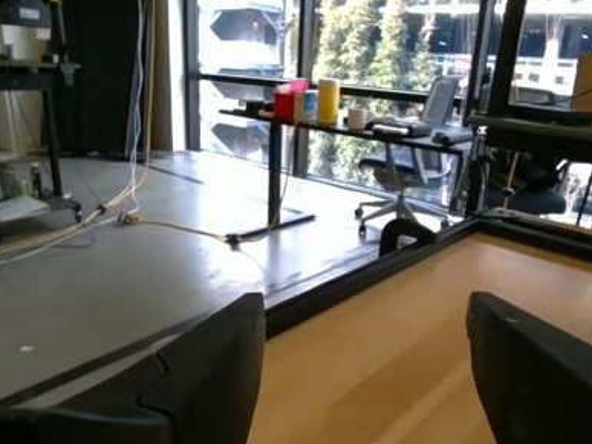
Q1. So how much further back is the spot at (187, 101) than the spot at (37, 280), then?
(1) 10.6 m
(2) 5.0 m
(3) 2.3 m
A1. 3

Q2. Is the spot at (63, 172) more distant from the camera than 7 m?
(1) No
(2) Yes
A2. 1

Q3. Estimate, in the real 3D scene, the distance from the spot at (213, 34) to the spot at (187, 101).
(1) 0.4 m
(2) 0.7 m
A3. 2

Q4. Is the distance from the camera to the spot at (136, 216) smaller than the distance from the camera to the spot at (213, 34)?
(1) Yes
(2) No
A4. 1

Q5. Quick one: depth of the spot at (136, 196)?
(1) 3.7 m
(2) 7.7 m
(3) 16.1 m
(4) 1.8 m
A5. 1

